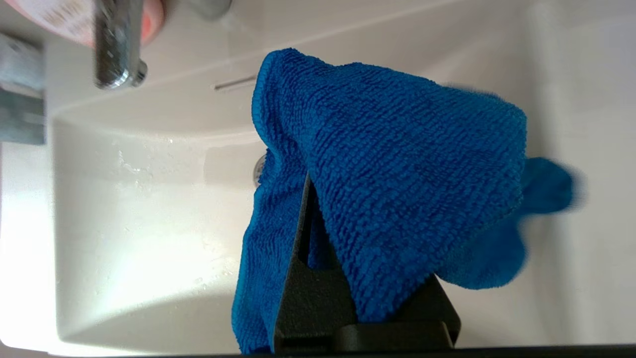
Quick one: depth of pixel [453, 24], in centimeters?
27.9 cm
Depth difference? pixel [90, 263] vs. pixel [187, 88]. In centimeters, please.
8.2 cm
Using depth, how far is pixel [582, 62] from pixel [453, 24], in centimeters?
11.5 cm
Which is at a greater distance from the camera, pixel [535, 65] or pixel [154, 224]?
Pixel [154, 224]
